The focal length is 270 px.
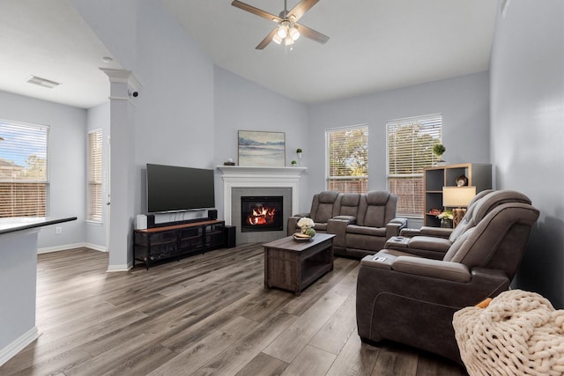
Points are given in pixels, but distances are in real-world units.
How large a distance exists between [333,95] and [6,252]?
5730 mm

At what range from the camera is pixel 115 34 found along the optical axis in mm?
3250

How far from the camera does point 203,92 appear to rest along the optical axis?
201 inches

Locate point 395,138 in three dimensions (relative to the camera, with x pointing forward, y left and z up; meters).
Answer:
(5.61, -2.32, 1.01)

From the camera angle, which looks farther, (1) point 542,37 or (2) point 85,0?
(2) point 85,0

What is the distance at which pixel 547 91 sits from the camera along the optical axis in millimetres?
1496

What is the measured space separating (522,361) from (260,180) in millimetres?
5305

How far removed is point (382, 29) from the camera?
379cm

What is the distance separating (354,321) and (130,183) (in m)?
3.36

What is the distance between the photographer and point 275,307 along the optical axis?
262cm

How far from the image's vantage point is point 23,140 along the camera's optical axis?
15.5 feet

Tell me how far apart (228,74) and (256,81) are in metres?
0.58

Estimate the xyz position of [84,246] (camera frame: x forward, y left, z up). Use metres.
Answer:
(5.37, 3.88, -1.16)

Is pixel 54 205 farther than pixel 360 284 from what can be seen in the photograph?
Yes

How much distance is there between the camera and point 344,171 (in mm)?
6223

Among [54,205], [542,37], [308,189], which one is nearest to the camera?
[542,37]

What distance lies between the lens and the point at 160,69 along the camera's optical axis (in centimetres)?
427

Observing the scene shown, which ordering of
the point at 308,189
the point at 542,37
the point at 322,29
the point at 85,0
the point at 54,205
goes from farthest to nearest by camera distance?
1. the point at 308,189
2. the point at 54,205
3. the point at 322,29
4. the point at 85,0
5. the point at 542,37

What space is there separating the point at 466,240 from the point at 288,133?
4851mm

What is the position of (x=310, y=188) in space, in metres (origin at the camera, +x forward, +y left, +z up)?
(6.61, -0.69, 0.00)

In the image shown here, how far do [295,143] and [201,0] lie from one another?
11.1 feet

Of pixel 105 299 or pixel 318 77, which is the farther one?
pixel 318 77

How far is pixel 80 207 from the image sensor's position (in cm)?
541
